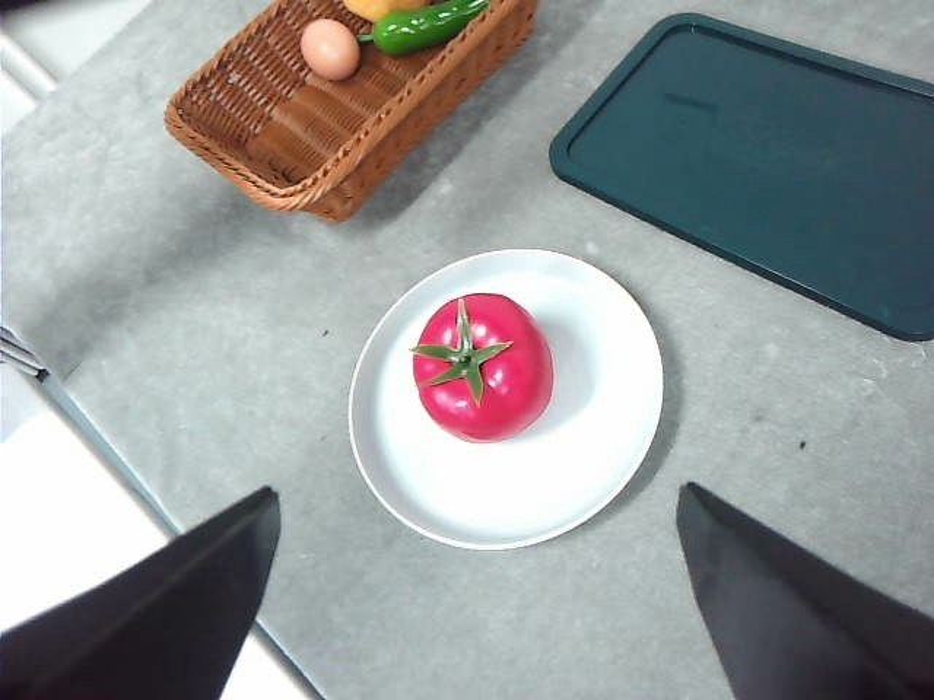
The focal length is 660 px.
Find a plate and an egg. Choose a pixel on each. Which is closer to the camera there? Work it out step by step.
Plate: at (600, 438), depth ≈ 36.4 cm
Egg: at (330, 47), depth ≈ 52.0 cm
Comparison: 36.4 < 52.0
Closer to the camera: plate
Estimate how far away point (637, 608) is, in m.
0.326
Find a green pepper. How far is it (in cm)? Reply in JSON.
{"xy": [423, 26], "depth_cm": 50.8}
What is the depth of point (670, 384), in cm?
37.1
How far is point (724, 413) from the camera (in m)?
0.355
